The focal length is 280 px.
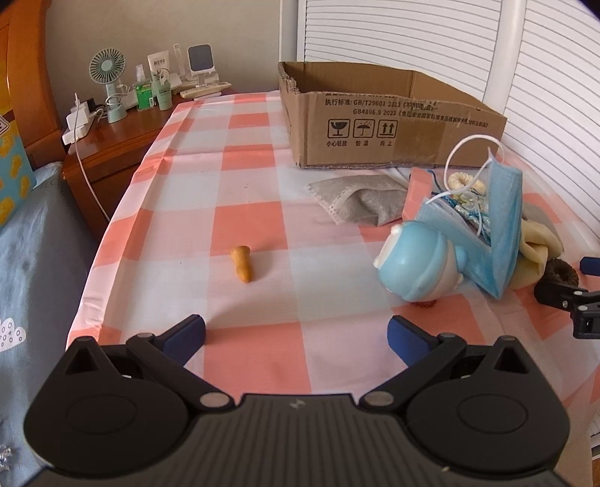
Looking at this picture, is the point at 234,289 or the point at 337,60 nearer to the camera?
the point at 234,289

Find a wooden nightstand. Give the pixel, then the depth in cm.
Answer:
(113, 135), 49.8 cm

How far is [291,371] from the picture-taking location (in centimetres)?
13.6

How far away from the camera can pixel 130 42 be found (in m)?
0.57

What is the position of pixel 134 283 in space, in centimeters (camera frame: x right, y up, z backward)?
(-11.2, -2.2, -16.9)

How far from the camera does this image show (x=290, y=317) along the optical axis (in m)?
0.16

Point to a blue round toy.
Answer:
[416,262]

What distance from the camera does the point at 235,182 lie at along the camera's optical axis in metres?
0.25

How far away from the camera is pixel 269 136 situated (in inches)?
12.61

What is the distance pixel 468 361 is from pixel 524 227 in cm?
11.5

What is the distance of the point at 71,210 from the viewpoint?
46.5 centimetres

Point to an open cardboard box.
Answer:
(375, 124)

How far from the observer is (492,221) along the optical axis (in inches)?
5.49

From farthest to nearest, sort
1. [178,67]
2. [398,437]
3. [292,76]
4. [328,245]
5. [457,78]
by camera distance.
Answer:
1. [178,67]
2. [457,78]
3. [292,76]
4. [328,245]
5. [398,437]

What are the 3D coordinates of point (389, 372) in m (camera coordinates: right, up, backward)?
(0.049, -0.064, -0.133)

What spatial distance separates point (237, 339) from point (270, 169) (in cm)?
17.7

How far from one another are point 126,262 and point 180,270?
45 mm

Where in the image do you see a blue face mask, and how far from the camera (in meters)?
(499,225), 0.134 meters

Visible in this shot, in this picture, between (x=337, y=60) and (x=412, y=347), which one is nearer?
(x=412, y=347)

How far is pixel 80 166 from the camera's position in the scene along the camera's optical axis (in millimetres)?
425

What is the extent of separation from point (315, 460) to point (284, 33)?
114.9cm
